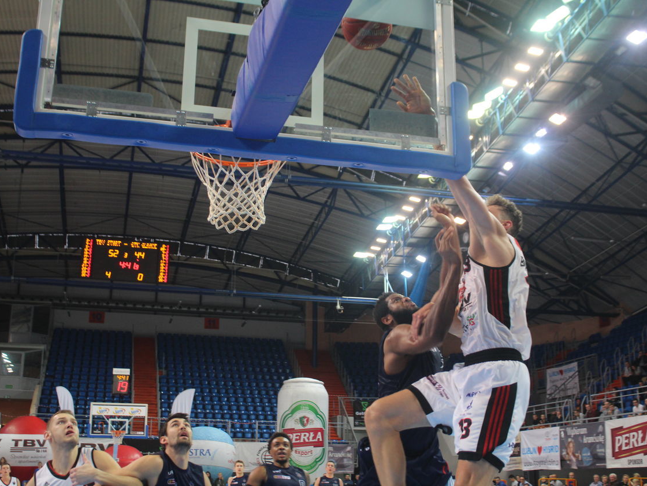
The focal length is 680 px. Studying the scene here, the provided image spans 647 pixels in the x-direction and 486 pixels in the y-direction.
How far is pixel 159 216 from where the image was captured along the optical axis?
81.0ft

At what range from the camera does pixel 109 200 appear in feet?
76.5

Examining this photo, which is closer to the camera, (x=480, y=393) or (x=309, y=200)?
(x=480, y=393)

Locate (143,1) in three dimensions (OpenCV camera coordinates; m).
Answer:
(-1.42, -1.90, 5.38)

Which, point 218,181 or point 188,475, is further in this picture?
point 218,181

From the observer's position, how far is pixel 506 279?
360cm

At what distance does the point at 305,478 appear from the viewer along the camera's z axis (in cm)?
708

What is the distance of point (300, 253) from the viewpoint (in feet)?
87.1

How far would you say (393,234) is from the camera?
20.1 meters

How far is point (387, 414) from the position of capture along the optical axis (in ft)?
12.7

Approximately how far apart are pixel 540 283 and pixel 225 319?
14584 mm

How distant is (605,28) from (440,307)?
29.8 feet

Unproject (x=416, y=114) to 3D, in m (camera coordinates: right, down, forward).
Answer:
(0.72, -0.99, 5.32)

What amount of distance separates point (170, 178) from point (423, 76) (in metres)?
16.9

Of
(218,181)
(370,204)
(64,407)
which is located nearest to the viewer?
(218,181)

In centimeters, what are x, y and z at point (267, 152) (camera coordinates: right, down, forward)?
(-42, -68, 511)

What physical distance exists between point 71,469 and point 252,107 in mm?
3027

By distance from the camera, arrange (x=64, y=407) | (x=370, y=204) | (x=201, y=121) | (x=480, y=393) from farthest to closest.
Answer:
(x=370, y=204) > (x=64, y=407) > (x=201, y=121) > (x=480, y=393)

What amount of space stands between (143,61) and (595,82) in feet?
31.3

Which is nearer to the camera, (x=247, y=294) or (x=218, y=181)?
(x=218, y=181)

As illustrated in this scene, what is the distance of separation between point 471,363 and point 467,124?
2334 mm

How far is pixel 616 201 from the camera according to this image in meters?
18.7

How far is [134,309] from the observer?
31.0m
